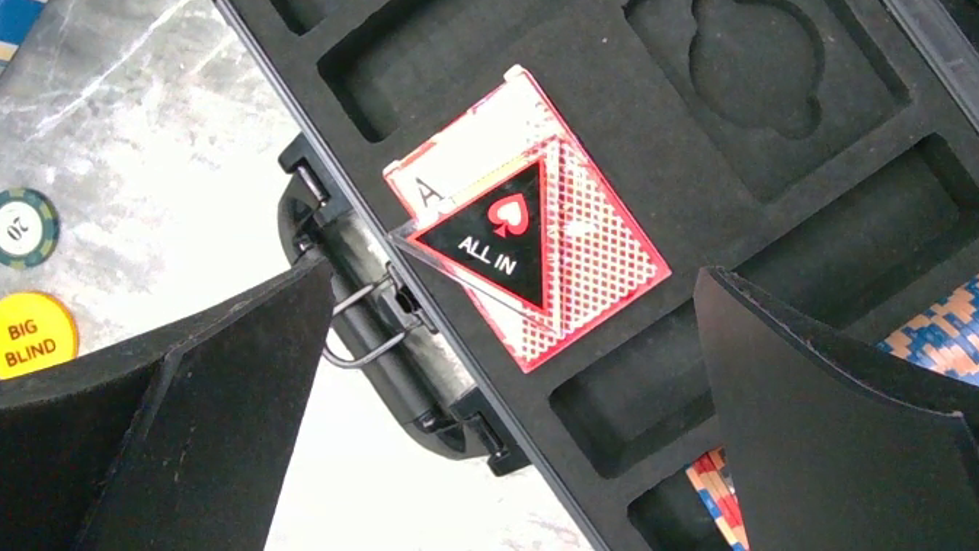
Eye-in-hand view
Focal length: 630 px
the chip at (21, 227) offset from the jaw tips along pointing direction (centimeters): 10.8
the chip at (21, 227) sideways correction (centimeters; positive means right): -25.3
